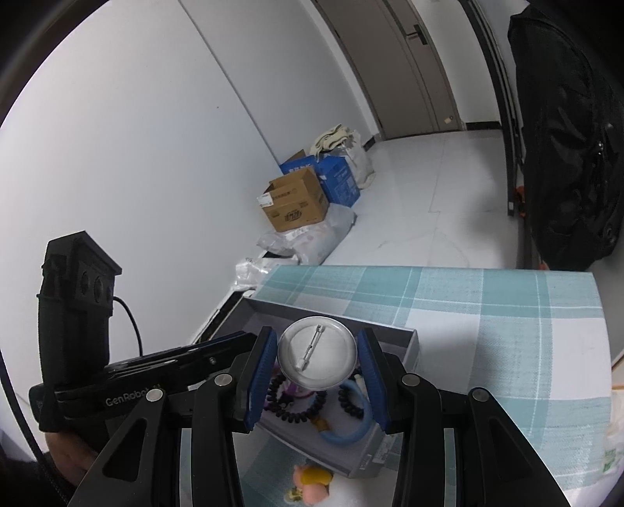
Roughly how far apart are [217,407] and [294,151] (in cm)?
147.8

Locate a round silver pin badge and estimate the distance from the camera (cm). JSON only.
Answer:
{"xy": [317, 357], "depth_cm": 11.6}

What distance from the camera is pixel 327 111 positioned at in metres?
1.545

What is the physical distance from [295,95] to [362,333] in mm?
1670

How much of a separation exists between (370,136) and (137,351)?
2.501 metres

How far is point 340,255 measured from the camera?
105.4cm

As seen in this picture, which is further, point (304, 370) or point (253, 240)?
point (253, 240)

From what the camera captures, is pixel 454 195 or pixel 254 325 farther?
pixel 454 195

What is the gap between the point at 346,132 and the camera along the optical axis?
120.1cm

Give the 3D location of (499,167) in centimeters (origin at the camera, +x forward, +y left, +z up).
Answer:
(100.9, -105.5, 60.1)

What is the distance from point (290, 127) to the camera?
127.3 centimetres

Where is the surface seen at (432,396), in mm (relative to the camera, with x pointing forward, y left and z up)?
(63, -36, -40)

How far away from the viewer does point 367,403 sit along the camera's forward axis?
155 millimetres

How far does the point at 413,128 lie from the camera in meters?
1.887

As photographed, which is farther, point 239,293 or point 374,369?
point 239,293

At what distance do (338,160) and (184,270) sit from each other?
94.6 cm

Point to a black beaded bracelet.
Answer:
(296, 417)

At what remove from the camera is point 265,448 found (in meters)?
0.167

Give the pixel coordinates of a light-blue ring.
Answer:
(351,429)

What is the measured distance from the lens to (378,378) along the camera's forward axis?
0.253ft
